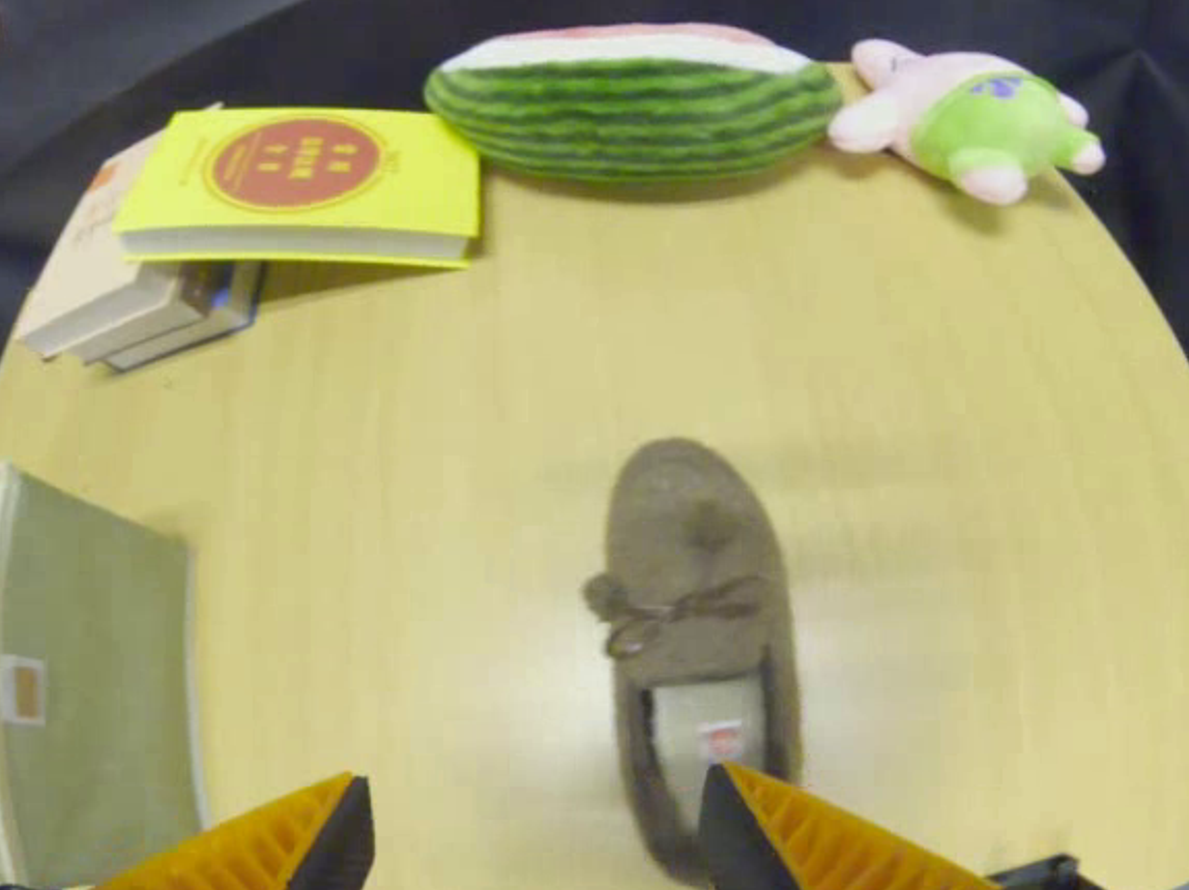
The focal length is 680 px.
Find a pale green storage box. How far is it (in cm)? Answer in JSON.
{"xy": [36, 708], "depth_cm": 28.2}
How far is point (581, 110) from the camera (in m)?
0.349
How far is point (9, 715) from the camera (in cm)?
26.2
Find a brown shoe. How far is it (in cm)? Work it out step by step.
Location: (688, 590)
Edges: (616, 676), (789, 641)
Span in the image = sqrt((789 - 616)^2 + (676 - 641)^2) = 177 px
True span ≈ 7.2 cm
Depth = focal length * true span / span in the image = 680 * 7.2 / 177 = 27.7 cm
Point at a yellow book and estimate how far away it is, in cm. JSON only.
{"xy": [274, 181], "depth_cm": 40.7}
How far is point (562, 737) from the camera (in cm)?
33.6
